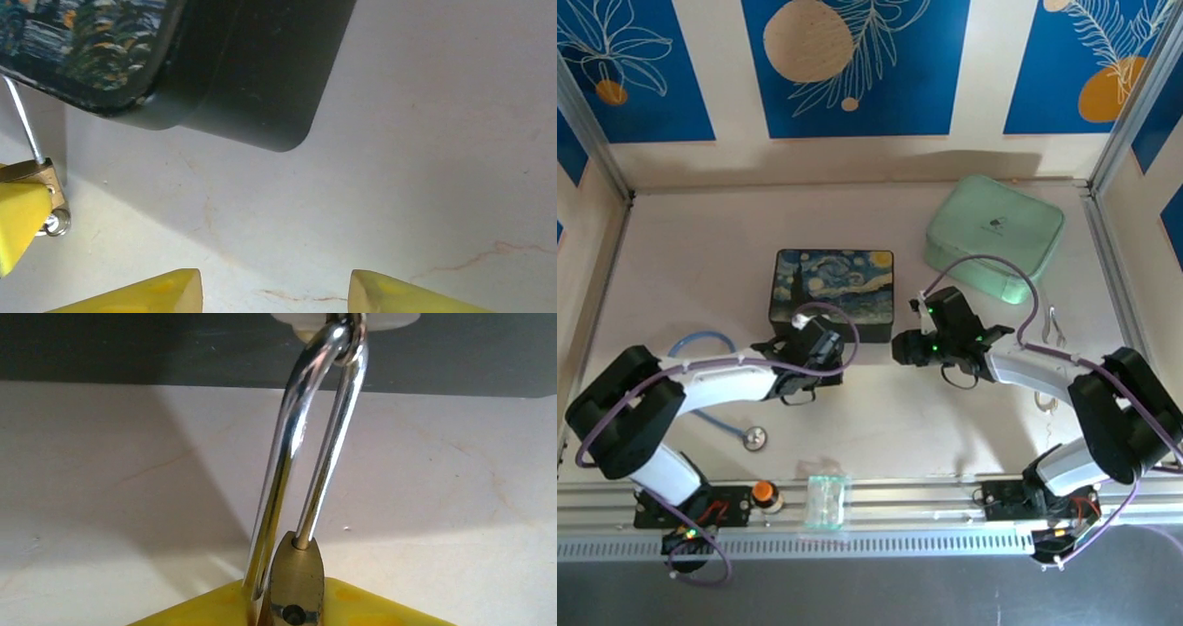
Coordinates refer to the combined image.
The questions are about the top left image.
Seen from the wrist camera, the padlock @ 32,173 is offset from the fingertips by 12.0 cm left.
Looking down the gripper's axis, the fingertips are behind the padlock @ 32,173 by 8.7 cm.
